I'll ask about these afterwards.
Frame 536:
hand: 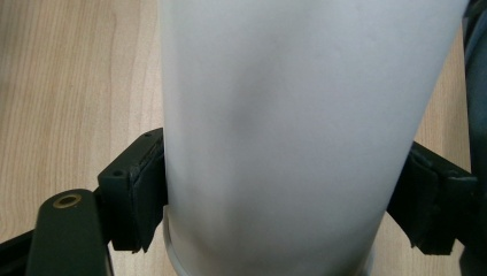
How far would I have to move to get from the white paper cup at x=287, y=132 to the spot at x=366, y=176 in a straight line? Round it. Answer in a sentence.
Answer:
Going straight from the white paper cup at x=287, y=132 to the spot at x=366, y=176 covers 2 centimetres.
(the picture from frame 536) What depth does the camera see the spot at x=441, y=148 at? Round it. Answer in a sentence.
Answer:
Seen from the camera, the spot at x=441, y=148 lies at a depth of 17 centimetres.
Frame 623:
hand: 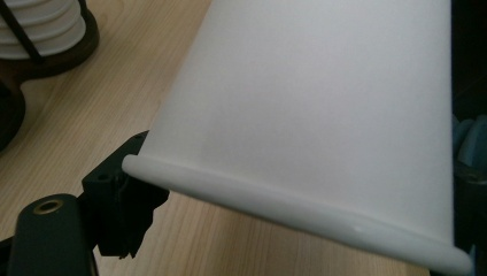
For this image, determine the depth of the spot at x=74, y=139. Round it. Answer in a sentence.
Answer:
By my estimate, the spot at x=74, y=139 is 19 centimetres from the camera.
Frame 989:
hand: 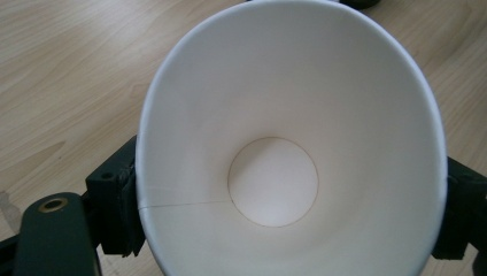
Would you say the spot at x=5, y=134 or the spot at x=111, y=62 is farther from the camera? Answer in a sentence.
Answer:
When the spot at x=5, y=134 and the spot at x=111, y=62 are compared by camera distance, the farther is the spot at x=111, y=62.
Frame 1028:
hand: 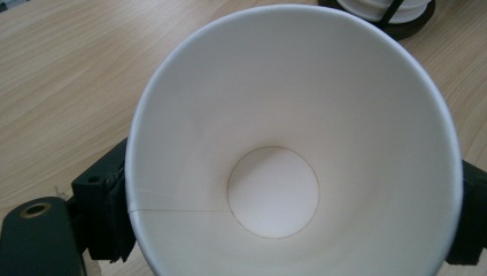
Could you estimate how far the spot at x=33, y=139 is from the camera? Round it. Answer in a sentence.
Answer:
The spot at x=33, y=139 has a depth from the camera of 18 centimetres.
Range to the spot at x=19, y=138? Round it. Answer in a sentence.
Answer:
Seen from the camera, the spot at x=19, y=138 lies at a depth of 18 centimetres.
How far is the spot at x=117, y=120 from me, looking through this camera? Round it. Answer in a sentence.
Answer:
Along the camera's viewing axis, the spot at x=117, y=120 is 19 centimetres out.
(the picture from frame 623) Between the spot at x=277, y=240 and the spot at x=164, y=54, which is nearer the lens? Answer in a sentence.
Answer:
Of the spot at x=164, y=54 and the spot at x=277, y=240, nearest the camera position is the spot at x=277, y=240.
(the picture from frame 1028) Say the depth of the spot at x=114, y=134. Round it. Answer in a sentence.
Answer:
The z-distance from the camera to the spot at x=114, y=134 is 19 centimetres.
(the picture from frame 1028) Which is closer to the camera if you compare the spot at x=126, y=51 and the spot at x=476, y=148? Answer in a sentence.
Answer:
Between the spot at x=476, y=148 and the spot at x=126, y=51, the nearer to the camera turns out to be the spot at x=476, y=148.
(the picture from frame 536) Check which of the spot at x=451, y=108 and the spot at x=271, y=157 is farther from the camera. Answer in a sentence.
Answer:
Of the spot at x=451, y=108 and the spot at x=271, y=157, the more remote from the camera is the spot at x=451, y=108.
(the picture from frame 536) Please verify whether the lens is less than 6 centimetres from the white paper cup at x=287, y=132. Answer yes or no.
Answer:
Yes
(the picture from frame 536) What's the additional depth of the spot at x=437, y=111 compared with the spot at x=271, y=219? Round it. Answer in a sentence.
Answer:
Relative to the spot at x=271, y=219, the spot at x=437, y=111 is further back by 13 centimetres.
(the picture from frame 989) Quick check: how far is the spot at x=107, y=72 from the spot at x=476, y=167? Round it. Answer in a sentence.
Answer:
The segment joining the spot at x=107, y=72 and the spot at x=476, y=167 has a length of 35 centimetres.
